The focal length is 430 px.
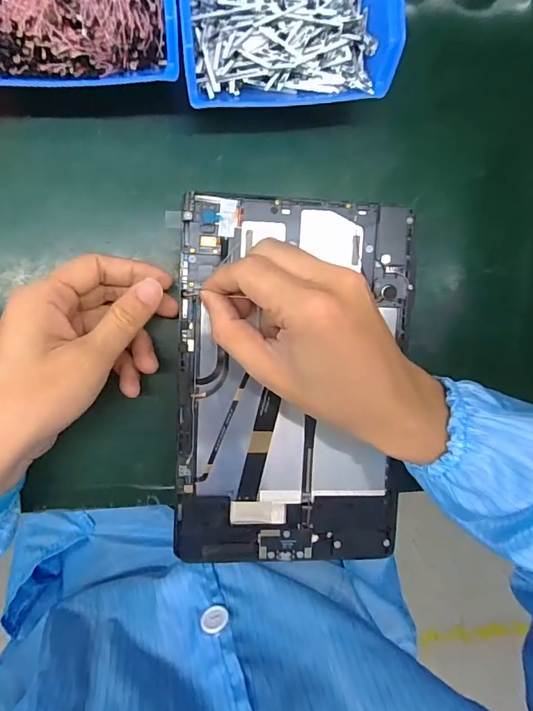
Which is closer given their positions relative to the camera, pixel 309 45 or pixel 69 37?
pixel 69 37

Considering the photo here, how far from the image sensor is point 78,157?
27.8cm

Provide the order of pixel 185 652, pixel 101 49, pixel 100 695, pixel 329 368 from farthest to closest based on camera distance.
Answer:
1. pixel 185 652
2. pixel 100 695
3. pixel 101 49
4. pixel 329 368

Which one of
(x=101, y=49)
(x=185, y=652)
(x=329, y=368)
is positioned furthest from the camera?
(x=185, y=652)

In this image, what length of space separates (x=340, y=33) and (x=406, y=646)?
0.531m

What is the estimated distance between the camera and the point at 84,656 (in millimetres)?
302

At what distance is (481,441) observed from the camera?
0.800 ft

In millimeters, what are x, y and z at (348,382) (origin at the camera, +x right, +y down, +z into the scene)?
(40, 14, 225)

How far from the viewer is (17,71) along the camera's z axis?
233 millimetres

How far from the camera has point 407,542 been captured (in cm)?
71.3

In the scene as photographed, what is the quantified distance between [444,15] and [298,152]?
14.0cm

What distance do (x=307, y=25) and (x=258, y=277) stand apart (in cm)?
16.8

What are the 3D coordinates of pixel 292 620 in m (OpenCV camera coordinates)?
(0.016, 0.187, 0.306)

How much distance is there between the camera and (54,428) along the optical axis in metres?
0.220

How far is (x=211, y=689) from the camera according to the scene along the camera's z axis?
0.872 ft

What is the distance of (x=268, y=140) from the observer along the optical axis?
0.986 feet

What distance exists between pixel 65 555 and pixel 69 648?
0.147 m

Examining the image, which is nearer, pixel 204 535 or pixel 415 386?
pixel 415 386

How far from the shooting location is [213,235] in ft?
0.891

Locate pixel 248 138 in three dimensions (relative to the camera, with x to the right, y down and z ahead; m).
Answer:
(-0.015, -0.150, 0.298)

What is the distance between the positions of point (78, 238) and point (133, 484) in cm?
17.7

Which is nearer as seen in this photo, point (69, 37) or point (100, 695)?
point (69, 37)

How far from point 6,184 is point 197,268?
0.140m
